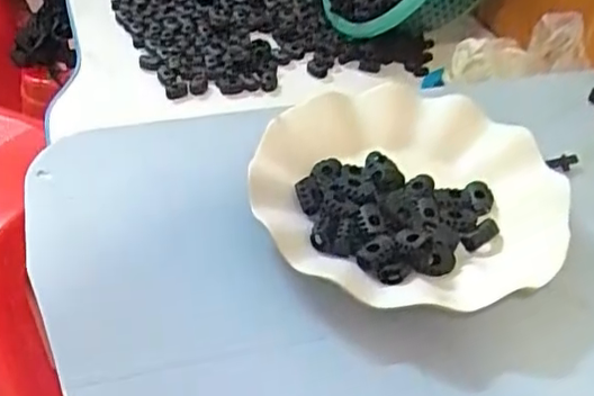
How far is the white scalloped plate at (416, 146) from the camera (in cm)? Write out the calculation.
Opposite edges: (248, 196), (569, 196)
Actual size: about 19.3 cm
Size in pixels = 569 - 248 = 321 px
Focal length: about 640 px
Distance from the camera = focal length * actual size / size in pixels = 640 * 19.3 / 321 = 38.5 cm
